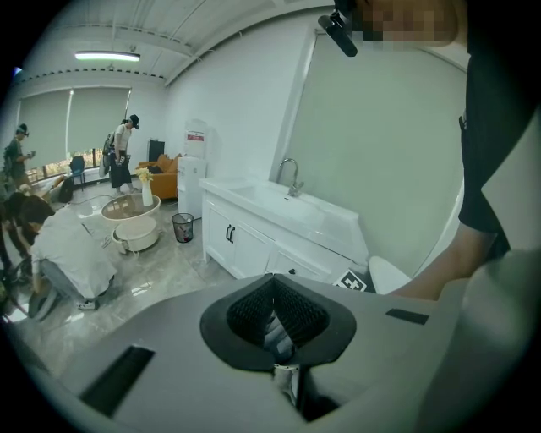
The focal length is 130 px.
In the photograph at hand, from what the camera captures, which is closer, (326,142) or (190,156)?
(326,142)

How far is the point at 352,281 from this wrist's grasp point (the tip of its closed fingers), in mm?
274

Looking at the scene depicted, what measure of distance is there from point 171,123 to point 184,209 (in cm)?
247.5

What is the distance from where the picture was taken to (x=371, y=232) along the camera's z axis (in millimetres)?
897

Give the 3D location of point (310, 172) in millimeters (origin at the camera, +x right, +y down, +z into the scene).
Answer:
(337, -367, 1065)

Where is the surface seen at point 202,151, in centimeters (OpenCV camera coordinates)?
(-91.9, -82.0, 146.7)

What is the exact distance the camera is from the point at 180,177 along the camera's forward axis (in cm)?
144.6

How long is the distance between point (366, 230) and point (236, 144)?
1492 millimetres

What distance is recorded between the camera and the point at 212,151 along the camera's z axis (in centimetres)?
147.3

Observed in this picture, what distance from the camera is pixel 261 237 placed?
66.7 cm

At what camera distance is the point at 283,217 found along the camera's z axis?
55.2 centimetres

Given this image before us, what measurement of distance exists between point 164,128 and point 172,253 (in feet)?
11.885

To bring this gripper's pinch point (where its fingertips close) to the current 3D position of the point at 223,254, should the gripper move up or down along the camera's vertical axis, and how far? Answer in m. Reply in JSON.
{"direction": "down", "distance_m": 0.258}

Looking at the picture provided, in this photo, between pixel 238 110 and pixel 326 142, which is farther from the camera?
pixel 238 110

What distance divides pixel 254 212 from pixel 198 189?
53.51 inches

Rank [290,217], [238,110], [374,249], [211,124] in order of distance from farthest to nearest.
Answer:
[211,124], [238,110], [374,249], [290,217]

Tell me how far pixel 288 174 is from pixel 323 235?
82.5 cm

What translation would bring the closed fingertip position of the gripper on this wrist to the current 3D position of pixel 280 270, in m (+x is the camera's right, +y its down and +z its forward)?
(0.035, 0.252, 0.547)

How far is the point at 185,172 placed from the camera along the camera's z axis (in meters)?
1.358

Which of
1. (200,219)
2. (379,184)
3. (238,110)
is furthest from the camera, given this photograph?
(200,219)

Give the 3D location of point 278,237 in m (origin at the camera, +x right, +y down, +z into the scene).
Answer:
(0.031, 0.113, 0.610)

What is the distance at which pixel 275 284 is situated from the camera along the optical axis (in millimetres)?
100

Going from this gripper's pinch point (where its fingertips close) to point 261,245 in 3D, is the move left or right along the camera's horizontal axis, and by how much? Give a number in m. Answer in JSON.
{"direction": "left", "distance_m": 0.066}

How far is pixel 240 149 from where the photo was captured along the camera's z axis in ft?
4.001

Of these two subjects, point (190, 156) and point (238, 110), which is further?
point (190, 156)

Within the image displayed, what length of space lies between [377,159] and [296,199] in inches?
28.18

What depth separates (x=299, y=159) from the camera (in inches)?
42.90
